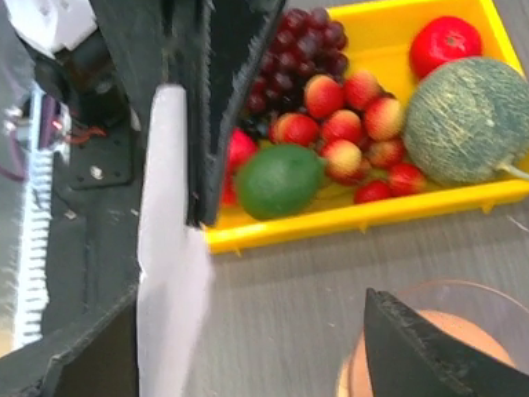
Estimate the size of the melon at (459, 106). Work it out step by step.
Physical size ≈ 10.5 cm
Endpoints: (435, 70), (501, 168)
Size in the image = √((501 − 435)² + (168 − 70)²) = 118 px
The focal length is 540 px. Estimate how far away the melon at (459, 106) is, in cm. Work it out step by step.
Distance from the camera = focal length × physical size ÷ size in the image = 540 × 10.5 ÷ 118 = 48.1 cm
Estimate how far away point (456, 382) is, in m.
0.083
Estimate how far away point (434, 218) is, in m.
0.542
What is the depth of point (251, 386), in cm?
49.0
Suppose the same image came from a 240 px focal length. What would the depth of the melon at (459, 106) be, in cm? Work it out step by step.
Distance from the camera = focal length × physical size ÷ size in the image = 240 × 10.5 ÷ 118 = 21.4 cm
